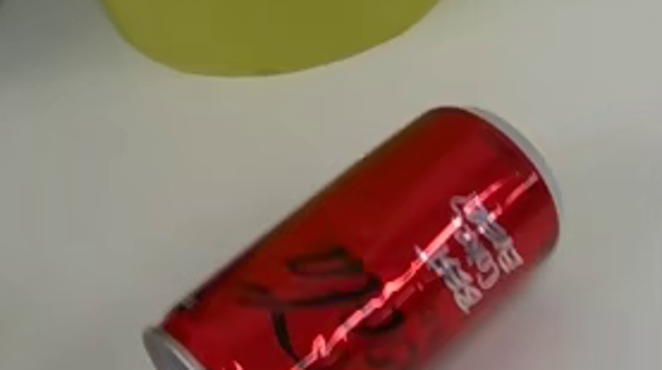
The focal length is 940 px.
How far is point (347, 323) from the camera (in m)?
0.216
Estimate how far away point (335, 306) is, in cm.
21.6
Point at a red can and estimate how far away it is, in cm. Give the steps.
Pixel: (285, 354)
Edge pixels: (297, 213), (427, 360)
Size in the image = sqrt((427 - 297)^2 + (360 - 213)^2) = 196 px
True size: about 4.8 cm
Distance = focal length * true size / size in the image = 940 * 4.8 / 196 = 23.0 cm
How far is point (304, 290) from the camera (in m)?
0.217
